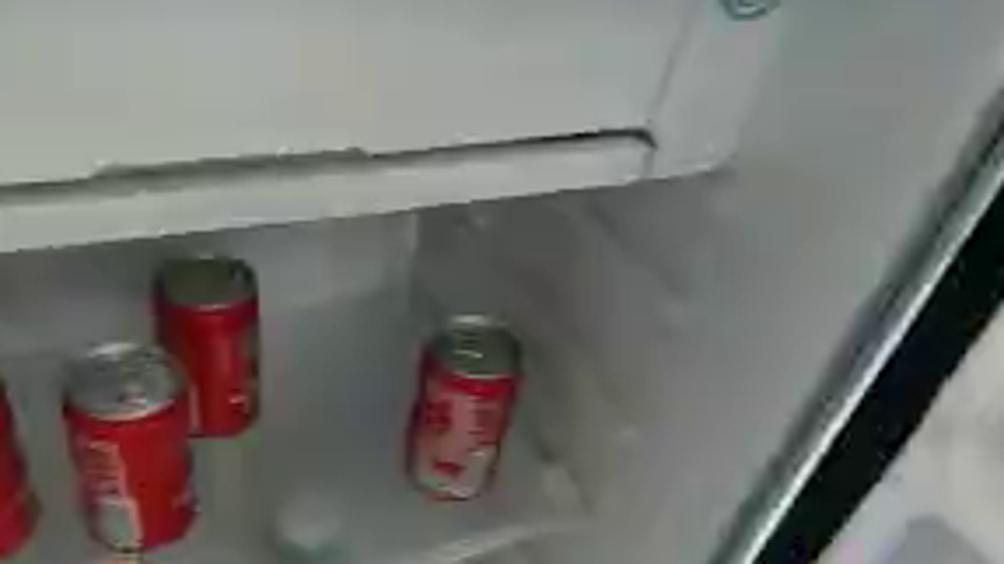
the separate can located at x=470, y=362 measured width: 5.0 cm
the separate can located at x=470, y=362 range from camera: 45.0 cm
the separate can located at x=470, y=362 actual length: 10.8 cm
